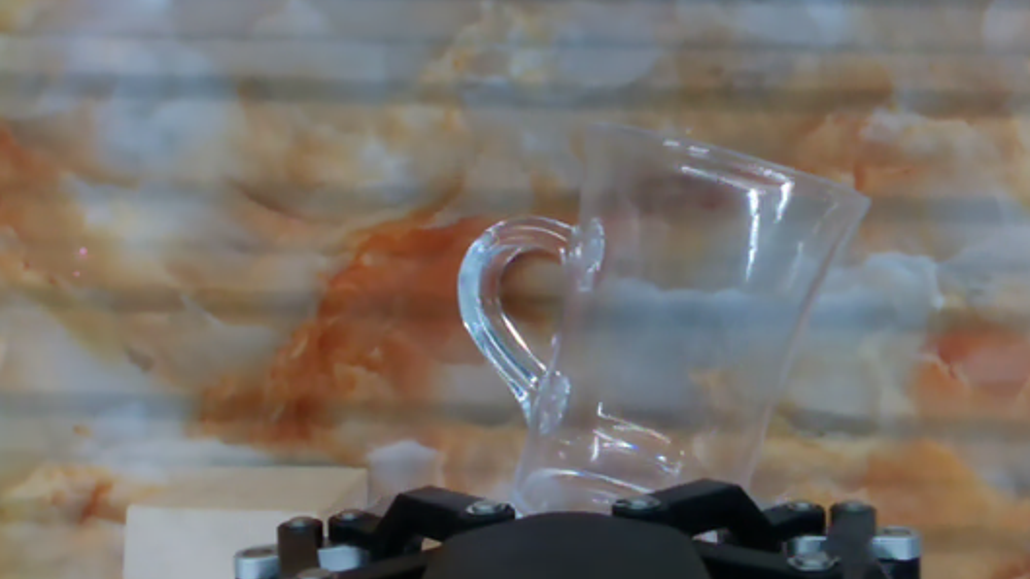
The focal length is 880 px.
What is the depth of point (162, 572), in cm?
26.6
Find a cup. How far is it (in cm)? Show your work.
Location: (698, 251)
Endpoints: (467, 256), (780, 391)
Size in the image = √((780 - 467)² + (391 - 256)²) = 341 px
Real size ≈ 12.7 cm
Depth = focal length × real size / size in the image = 880 × 12.7 / 341 = 32.8 cm
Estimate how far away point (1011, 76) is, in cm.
32.7
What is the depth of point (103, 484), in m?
0.329
